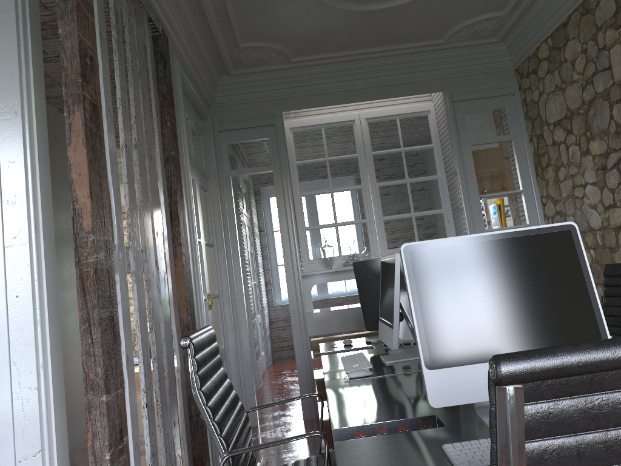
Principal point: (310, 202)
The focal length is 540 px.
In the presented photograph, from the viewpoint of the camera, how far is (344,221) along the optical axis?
5.07 metres

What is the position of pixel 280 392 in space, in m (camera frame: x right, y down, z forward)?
(-0.32, 2.01, 5.71)

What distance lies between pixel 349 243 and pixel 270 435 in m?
1.81

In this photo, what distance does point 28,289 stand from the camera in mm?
2036

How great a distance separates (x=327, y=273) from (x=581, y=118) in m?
2.40

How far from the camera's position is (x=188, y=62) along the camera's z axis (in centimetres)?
387

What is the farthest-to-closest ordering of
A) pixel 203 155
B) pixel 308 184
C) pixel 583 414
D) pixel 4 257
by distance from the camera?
pixel 308 184 → pixel 203 155 → pixel 4 257 → pixel 583 414

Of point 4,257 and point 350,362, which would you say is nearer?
point 4,257

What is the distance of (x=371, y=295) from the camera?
3108mm

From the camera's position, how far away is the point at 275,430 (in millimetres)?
4269

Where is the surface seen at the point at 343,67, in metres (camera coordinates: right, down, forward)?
(0.29, -1.20, 4.78)

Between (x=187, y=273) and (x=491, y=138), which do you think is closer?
(x=187, y=273)

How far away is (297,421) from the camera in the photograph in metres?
4.45

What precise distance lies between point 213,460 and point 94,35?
8.05ft

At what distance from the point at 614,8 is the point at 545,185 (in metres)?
1.63

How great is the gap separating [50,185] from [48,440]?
98cm

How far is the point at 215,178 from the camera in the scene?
462 centimetres

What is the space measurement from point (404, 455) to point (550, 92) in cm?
380

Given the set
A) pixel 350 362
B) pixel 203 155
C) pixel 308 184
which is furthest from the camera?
pixel 308 184

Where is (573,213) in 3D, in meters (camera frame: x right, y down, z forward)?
(2.06, 0.09, 4.20)

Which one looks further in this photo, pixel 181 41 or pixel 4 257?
pixel 181 41

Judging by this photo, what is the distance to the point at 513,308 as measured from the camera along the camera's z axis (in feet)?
4.54

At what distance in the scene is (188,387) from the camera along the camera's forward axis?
2969 mm
